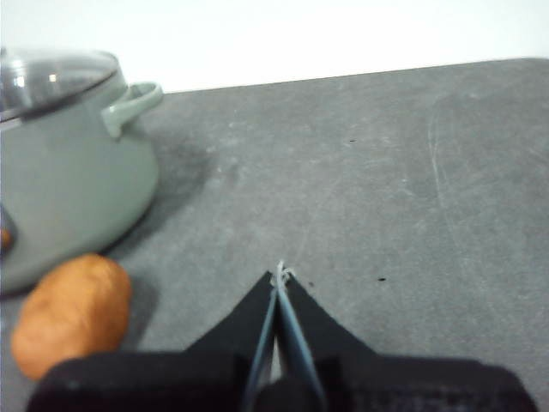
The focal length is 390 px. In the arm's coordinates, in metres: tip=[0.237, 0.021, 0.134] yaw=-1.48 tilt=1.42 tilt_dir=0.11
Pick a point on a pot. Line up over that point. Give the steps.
Pot: at (81, 167)
Where the gripper would land: below the image
Error right in the image ≈ -0.155 m
Error up in the image ≈ 0.179 m
Image right, in the arm's axes = (cos(yaw), sin(yaw)) = (cos(-1.48), sin(-1.48)) = (0.091, -0.996)
Image up, in the arm's axes = (-sin(yaw), cos(yaw)) = (0.996, 0.091)
Move = error right × image right + error up × image up = -0.155 × (0.091, -0.996) + 0.179 × (0.996, 0.091) = (0.164, 0.171) m
New position = tip + move = (0.237, 0.021) + (0.164, 0.171) = (0.401, 0.192) m
Length of the move = √(0.164² + 0.171²) = 0.237 m
Lined up before the move (within 0.02 m)? 0.237 ≥ 0.02, so no
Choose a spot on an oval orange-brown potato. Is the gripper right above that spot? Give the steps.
Oval orange-brown potato: at (75, 313)
Where the gripper would land: below the image
Error right in the image ≈ -0.133 m
Error up in the image ≈ 0.078 m
Image right, in the arm's axes = (cos(yaw), sin(yaw)) = (cos(-1.48), sin(-1.48)) = (0.091, -0.996)
Image up, in the arm's axes = (-sin(yaw), cos(yaw)) = (0.996, 0.091)
Move = error right × image right + error up × image up = -0.133 × (0.091, -0.996) + 0.078 × (0.996, 0.091) = (0.066, 0.140) m
New position = tip + move = (0.237, 0.021) + (0.066, 0.140) = (0.303, 0.161) m
Length of the move = √(0.066² + 0.140²) = 0.155 m
Lined up (within 0.02 m)? 0.155 ≥ 0.02, so no
